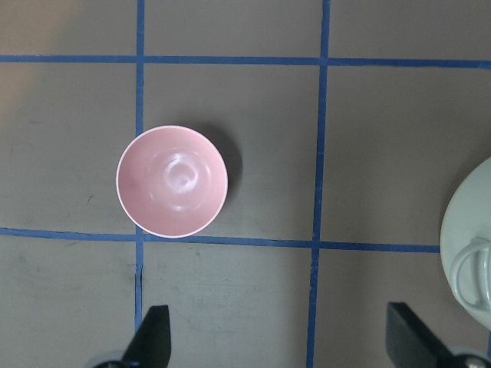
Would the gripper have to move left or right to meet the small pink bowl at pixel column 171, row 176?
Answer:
left
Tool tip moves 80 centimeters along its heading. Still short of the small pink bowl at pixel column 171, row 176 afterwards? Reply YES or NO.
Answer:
NO
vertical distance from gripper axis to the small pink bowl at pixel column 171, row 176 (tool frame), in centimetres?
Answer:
3.3 centimeters up
